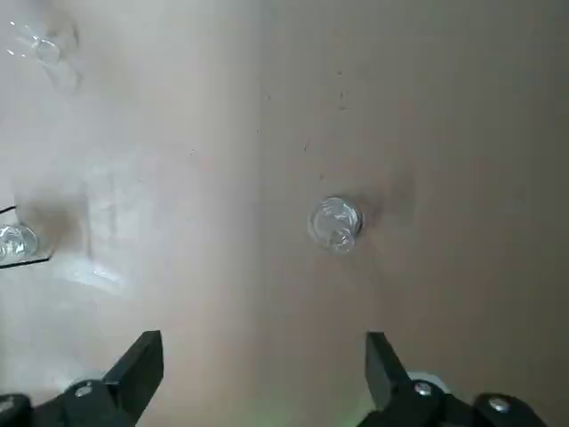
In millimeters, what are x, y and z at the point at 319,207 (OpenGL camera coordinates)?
(58, 12, -593)

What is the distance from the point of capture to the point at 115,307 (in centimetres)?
64.1

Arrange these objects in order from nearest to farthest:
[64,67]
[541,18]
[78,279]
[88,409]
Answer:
[88,409] < [541,18] < [64,67] < [78,279]

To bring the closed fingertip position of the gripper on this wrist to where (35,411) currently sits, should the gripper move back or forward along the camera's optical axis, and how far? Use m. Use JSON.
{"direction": "back", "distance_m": 0.061}

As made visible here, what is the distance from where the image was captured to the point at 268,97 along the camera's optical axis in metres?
0.571

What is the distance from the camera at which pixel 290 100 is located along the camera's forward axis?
0.569 meters

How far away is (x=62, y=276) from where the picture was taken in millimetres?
637

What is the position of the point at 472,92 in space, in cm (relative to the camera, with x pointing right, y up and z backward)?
(30.2, 19.8, -55.1)

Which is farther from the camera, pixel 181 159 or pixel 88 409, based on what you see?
pixel 181 159

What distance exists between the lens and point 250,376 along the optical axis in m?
0.649

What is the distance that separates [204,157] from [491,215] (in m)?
0.499

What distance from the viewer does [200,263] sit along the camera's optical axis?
620mm

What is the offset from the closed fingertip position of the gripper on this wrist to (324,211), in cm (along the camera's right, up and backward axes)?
(7.4, 6.1, -43.7)

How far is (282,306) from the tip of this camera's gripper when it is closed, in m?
0.482

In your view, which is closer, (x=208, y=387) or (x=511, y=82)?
(x=511, y=82)

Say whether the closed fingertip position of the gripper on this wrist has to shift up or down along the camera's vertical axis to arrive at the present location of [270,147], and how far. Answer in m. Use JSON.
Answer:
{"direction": "up", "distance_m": 0.169}

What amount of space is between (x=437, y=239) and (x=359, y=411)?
0.356 meters

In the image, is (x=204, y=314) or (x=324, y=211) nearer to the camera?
(x=324, y=211)

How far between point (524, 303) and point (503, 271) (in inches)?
2.78

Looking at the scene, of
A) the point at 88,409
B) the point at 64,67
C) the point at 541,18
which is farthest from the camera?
the point at 64,67

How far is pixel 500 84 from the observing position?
0.547 metres

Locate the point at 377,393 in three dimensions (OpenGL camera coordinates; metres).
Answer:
(0.031, -0.061, -0.117)

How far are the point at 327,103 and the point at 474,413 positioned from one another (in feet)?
1.742

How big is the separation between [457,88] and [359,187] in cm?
22.1

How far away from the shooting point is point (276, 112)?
57.4 centimetres

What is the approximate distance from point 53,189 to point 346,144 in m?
0.524

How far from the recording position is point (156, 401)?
0.667 meters
